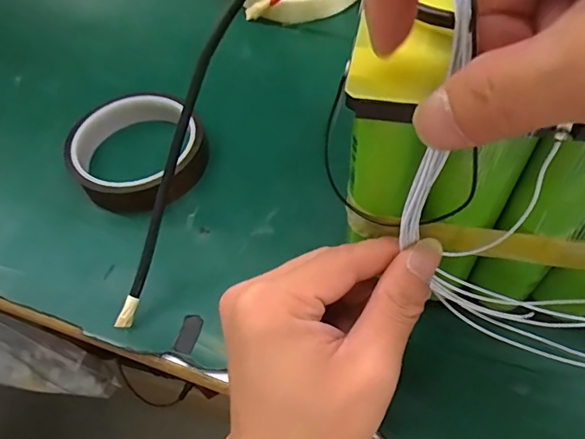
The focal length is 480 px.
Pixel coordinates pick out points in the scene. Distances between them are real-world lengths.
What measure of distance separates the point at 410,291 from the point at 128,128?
26.1 cm

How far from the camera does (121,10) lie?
520 mm

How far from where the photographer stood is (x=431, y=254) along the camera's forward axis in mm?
199

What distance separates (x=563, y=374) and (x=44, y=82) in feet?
1.445

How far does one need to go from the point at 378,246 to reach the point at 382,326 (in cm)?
3.5

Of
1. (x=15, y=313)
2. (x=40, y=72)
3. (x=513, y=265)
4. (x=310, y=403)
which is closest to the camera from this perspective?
(x=310, y=403)

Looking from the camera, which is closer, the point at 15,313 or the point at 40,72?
the point at 15,313

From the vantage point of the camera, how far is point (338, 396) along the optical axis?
17.2 cm

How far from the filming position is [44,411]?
3.346 feet

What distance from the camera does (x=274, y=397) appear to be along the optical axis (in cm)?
17.5

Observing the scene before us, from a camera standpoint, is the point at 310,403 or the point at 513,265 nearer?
the point at 310,403

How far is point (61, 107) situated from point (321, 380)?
1.236ft

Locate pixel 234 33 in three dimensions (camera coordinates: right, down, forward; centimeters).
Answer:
(-4.8, -15.3, 42.4)

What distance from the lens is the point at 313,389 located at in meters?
0.169

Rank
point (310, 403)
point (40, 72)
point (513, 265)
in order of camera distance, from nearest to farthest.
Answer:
point (310, 403), point (513, 265), point (40, 72)

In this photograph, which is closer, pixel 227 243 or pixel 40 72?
pixel 227 243

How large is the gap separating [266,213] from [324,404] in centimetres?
16.6

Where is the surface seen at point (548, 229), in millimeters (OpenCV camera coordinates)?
(104, 5, 191)

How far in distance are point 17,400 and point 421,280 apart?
106.0cm

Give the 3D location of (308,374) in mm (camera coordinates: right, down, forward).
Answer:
(6, 57, 169)

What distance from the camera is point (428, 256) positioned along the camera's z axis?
19.9 centimetres

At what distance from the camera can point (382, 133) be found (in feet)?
0.608

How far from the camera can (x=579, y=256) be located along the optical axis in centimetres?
19.9
